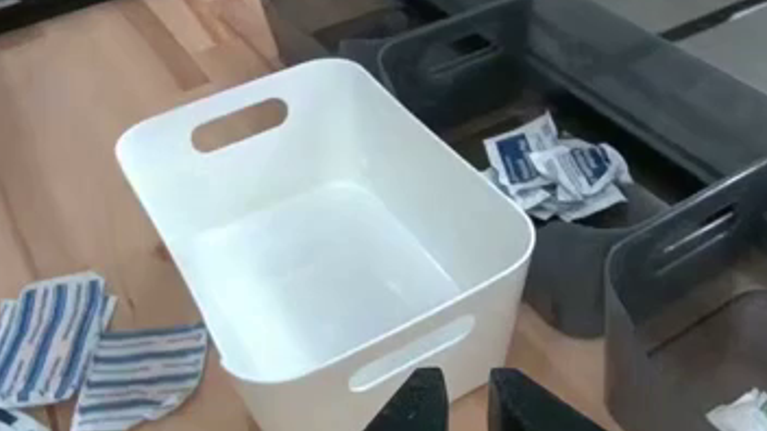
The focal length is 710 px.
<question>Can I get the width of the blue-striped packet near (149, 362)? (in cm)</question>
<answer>5.7 centimetres</answer>
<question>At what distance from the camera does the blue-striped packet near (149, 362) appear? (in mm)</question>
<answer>357 millimetres</answer>
